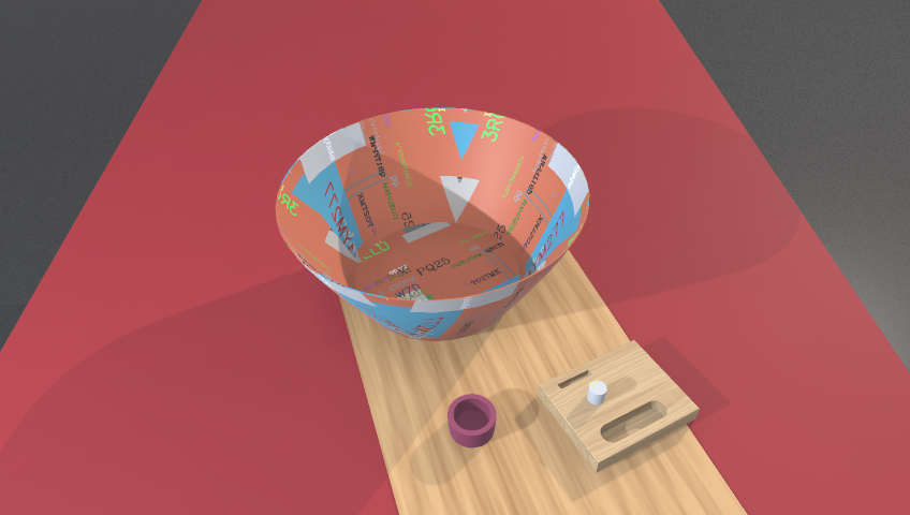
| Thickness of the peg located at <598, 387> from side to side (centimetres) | 1.2 |
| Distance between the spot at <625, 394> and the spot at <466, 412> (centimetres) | 11.3 |
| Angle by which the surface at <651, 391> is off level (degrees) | 0 |
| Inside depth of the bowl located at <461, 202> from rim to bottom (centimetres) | 9.4 |
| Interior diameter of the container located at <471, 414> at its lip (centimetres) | 2.6 |
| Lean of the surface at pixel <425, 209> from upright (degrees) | 29 |
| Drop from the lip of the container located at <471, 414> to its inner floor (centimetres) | 1.3 |
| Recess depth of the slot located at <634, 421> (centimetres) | 1.0 |
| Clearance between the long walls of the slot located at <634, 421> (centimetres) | 1.5 |
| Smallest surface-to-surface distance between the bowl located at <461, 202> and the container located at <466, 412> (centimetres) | 4.9 |
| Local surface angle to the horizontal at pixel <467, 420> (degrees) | 0 |
